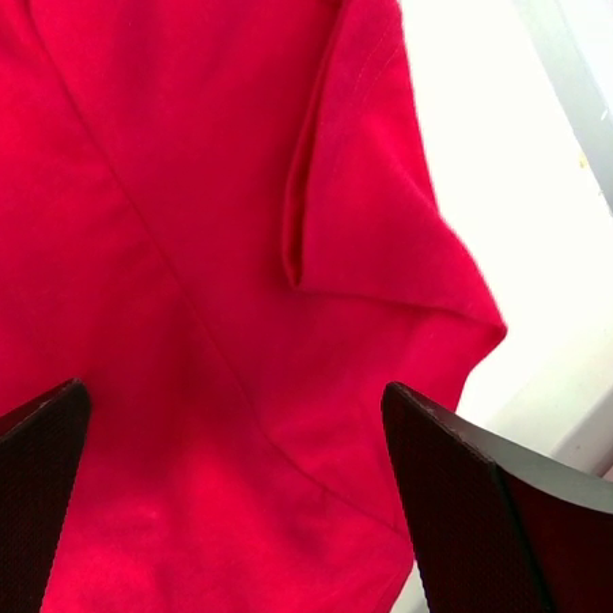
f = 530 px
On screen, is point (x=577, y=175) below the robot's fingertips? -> No.
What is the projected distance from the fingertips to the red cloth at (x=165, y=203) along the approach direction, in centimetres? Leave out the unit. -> 3.8
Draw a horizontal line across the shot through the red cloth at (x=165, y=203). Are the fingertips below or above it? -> Below.
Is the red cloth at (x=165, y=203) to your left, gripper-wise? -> Yes.
